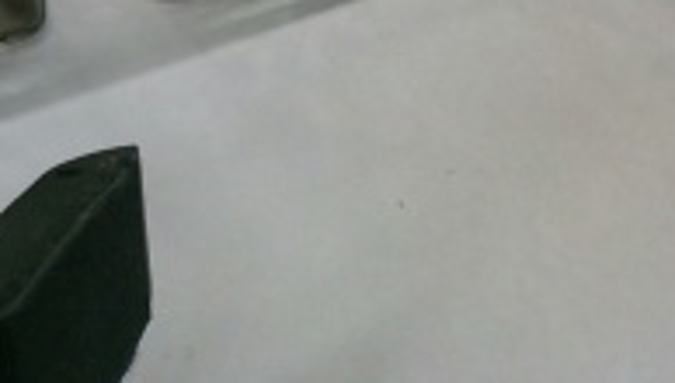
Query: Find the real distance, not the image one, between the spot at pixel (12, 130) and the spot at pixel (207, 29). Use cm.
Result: 6.5 centimetres
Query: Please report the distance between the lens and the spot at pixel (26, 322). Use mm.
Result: 67 millimetres
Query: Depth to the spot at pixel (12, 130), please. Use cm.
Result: 18.5 centimetres
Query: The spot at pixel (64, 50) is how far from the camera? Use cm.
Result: 20.6 centimetres
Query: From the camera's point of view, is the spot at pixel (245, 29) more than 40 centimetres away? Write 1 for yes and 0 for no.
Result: 0
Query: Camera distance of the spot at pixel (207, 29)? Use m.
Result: 0.224 metres
